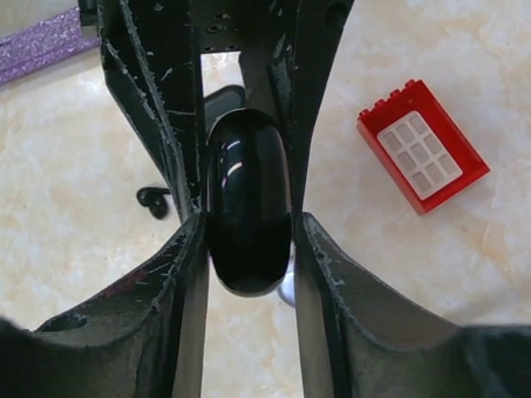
Ignoring sideways offset, the black earbud at (151, 196) is ahead of the fingertips along the tool axis by 19 centimetres.
The black earbud at (151, 196) lies to the gripper's left.
